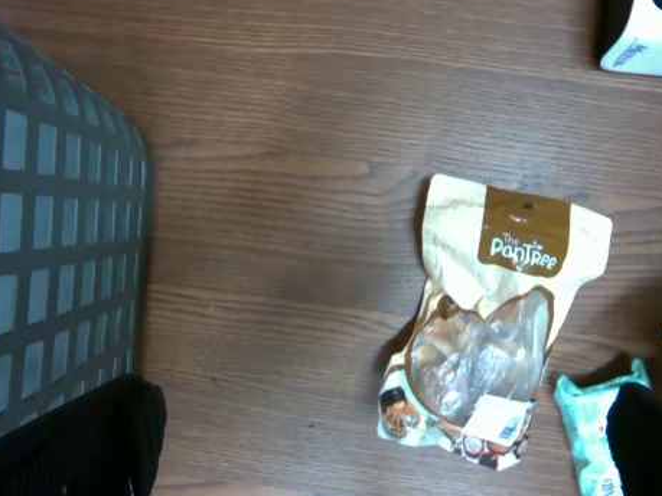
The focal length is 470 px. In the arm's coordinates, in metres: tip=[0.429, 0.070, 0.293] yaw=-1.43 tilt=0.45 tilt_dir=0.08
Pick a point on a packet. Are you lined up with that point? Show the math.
Packet: at (514, 244)
Going straight down, the gripper lands at: (367, 275)
Error right in the picture ≈ 0.108 m
Error up in the picture ≈ 0.028 m
Picture right, in the arm's axes = (cos(yaw), sin(yaw)) = (cos(-1.43), sin(-1.43)) = (0.140, -0.990)
Picture up, in the arm's axes = (-sin(yaw), cos(yaw)) = (0.990, 0.140)
Move = error right · picture right + error up · picture up = 0.108 · (0.140, -0.990) + 0.028 · (0.990, 0.140) = (0.043, -0.103) m
Goal = tip + move = (0.429, 0.070) + (0.043, -0.103) = (0.472, -0.033) m
Length of the move = √(0.043² + (-0.103)²) = 0.112 m
Lined up (within 0.02 m)? 0.112 ≥ 0.02, so no
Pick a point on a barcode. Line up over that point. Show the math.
Barcode: at (508, 431)
Going straight down, the gripper lands at: (367, 275)
Error right in the picture ≈ 0.113 m
Error up in the picture ≈ -0.122 m
Picture right, in the arm's axes = (cos(yaw), sin(yaw)) = (cos(-1.43), sin(-1.43)) = (0.140, -0.990)
Picture up, in the arm's axes = (-sin(yaw), cos(yaw)) = (0.990, 0.140)
Move = error right · picture right + error up · picture up = 0.113 · (0.140, -0.990) + (-0.122) · (0.990, 0.140) = (-0.105, -0.129) m
Goal = tip + move = (0.429, 0.070) + (-0.105, -0.129) = (0.324, -0.059) m
Length of the move = √((-0.105)² + (-0.129)²) = 0.166 m
Lined up before moving (within 0.02 m)? 0.166 ≥ 0.02, so no
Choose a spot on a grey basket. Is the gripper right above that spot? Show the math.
Grey basket: at (36, 170)
Going straight down, the gripper lands at: (367, 275)
Error right in the picture ≈ -0.158 m
Error up in the picture ≈ 0.063 m
Picture right, in the arm's axes = (cos(yaw), sin(yaw)) = (cos(-1.43), sin(-1.43)) = (0.140, -0.990)
Picture up, in the arm's axes = (-sin(yaw), cos(yaw)) = (0.990, 0.140)
Move = error right · picture right + error up · picture up = -0.158 · (0.140, -0.990) + 0.063 · (0.990, 0.140) = (0.040, 0.165) m
Goal = tip + move = (0.429, 0.070) + (0.040, 0.165) = (0.469, 0.235) m
Length of the move = √(0.040² + 0.165²) = 0.170 m
Lined up (within 0.02 m)? 0.170 ≥ 0.02, so no
